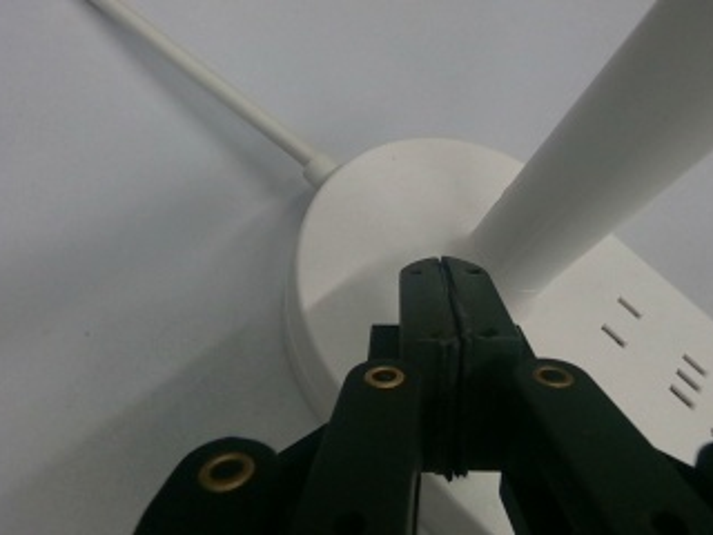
* **the spot at (157, 103) observed depth:** 0.170 m
* **stem position in the image:** (636, 134)
* **the spot at (281, 250) depth from viewpoint:** 0.154 m
